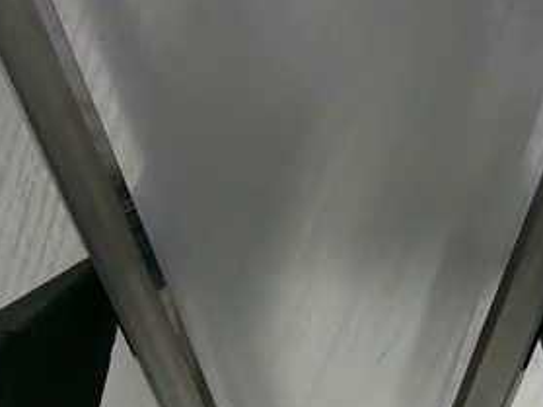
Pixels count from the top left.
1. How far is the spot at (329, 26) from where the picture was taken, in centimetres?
13.3 cm
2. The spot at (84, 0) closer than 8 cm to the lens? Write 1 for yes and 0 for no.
0
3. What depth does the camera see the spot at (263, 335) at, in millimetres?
159 mm
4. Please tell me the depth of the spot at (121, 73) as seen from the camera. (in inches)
5.5 in
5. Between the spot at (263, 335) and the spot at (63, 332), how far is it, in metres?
0.048 m
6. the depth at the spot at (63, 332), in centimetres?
12.3 cm
